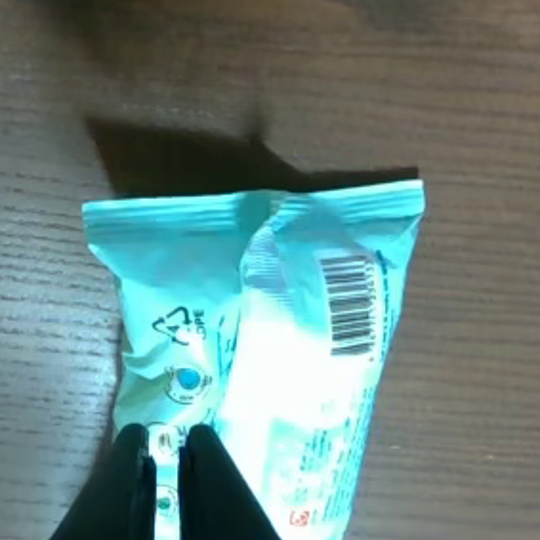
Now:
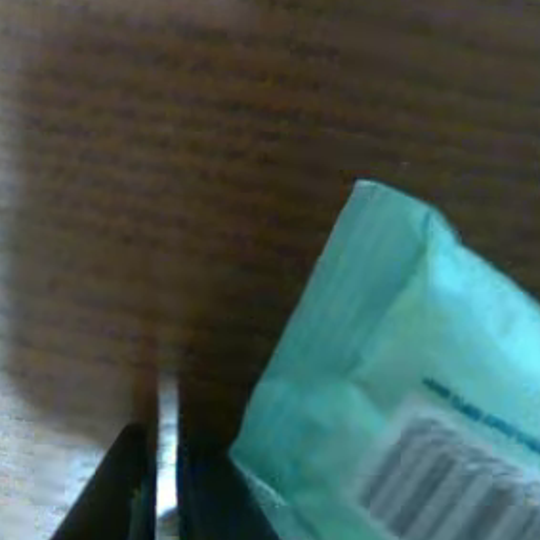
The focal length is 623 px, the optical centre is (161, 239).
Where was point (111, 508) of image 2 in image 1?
on the gripper
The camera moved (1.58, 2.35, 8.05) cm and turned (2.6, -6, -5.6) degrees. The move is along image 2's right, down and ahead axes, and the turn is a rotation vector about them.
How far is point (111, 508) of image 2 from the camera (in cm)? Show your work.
Same point in image 1: it moves with the camera, so can't triangulate
Estimated depth ≈ 6.7 cm
